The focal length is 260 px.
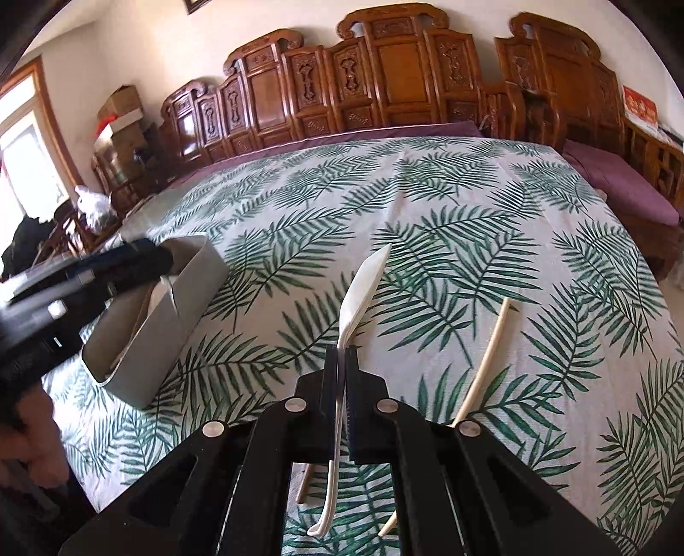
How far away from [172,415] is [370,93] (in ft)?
4.178

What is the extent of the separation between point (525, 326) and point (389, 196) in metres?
0.239

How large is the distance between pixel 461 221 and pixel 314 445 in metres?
0.272

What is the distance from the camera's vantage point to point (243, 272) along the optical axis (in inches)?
11.46

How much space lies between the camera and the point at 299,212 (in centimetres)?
35.6

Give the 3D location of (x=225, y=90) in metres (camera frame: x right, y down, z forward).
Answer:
(-0.669, -1.155, 1.098)

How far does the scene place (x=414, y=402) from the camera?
6.02 inches

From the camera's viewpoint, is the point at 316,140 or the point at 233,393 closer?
the point at 233,393

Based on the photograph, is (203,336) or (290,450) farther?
(203,336)

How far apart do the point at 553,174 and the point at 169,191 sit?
1.107 meters

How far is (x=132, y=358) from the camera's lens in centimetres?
17.3

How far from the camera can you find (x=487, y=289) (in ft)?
0.644

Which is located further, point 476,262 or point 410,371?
point 476,262

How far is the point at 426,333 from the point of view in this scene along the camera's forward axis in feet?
0.609

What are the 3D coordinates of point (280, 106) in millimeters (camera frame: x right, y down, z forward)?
(-307, -936, 1092)

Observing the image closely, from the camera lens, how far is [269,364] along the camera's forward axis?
19.8cm

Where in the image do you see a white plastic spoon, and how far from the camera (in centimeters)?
(361, 290), 13.2 centimeters

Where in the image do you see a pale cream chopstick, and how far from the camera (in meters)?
(482, 367), 0.152 meters

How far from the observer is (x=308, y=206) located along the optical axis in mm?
363
